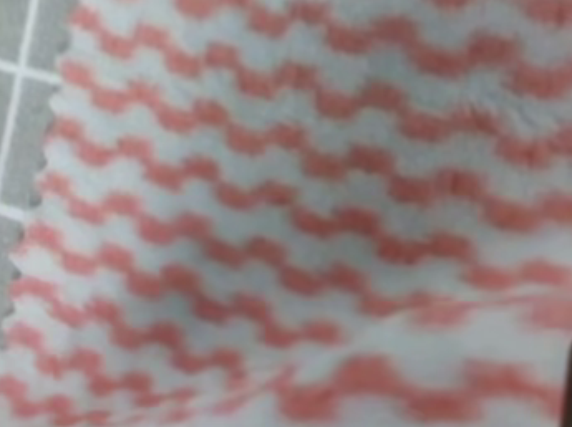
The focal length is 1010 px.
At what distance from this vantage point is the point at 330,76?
0.765 feet

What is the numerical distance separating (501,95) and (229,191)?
0.069m

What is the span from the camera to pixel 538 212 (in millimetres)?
214

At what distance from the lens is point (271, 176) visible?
9.44 inches

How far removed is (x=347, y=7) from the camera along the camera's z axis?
0.756 ft

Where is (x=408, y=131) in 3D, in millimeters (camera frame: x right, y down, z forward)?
(27, -18, 226)

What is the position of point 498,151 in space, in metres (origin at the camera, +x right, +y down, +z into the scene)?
(0.045, -0.013, 0.217)

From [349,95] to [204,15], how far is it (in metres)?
0.043

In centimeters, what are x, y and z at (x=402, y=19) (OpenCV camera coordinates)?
(2.6, -4.3, 22.5)

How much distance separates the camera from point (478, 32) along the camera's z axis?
219mm

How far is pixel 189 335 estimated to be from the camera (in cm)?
25.1

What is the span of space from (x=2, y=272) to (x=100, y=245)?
38 mm

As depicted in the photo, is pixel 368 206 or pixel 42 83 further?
pixel 42 83

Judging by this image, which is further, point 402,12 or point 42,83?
point 42,83

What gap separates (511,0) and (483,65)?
0.048 ft

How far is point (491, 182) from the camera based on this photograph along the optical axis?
218 mm

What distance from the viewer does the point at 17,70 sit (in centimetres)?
27.8

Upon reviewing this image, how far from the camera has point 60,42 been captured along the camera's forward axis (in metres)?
0.271

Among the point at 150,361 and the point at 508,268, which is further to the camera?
the point at 150,361

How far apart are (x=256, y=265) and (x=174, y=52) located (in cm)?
5.7
